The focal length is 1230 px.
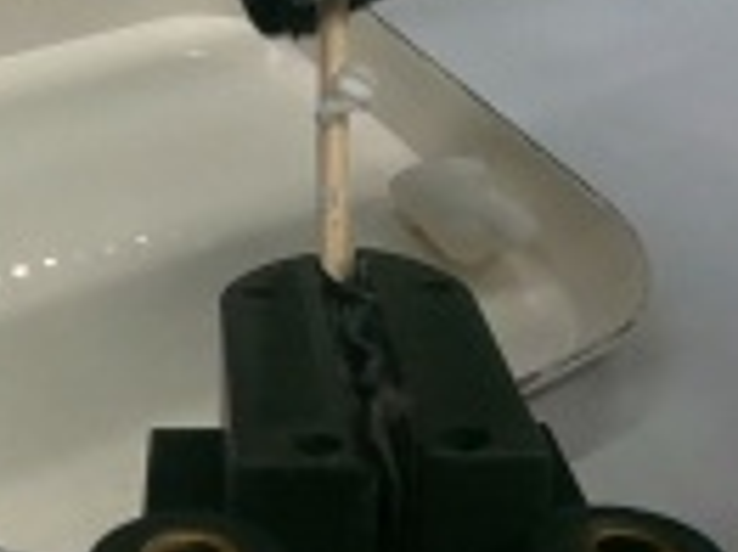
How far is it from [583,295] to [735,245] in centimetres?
5.2

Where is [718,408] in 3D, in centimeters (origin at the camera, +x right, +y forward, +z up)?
(6.7, 24.6, -2.6)

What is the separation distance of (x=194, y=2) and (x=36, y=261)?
9.9 cm

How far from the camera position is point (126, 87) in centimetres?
28.0

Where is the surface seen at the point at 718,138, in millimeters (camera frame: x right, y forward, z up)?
(85, 318, 34)

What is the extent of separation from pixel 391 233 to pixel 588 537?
0.19 metres

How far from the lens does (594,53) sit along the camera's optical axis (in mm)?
335

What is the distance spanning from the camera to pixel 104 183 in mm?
254

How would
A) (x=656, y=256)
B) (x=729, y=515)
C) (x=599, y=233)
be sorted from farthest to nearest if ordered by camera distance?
1. (x=656, y=256)
2. (x=599, y=233)
3. (x=729, y=515)

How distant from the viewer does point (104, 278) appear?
234 millimetres

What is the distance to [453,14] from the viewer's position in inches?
13.24

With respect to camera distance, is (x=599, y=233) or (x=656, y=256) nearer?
(x=599, y=233)

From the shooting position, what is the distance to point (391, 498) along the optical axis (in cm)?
8.1

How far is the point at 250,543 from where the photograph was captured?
7.3cm

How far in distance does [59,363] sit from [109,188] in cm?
5.1

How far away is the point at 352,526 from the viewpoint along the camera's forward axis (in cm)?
7.9

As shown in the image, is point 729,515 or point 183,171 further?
point 183,171
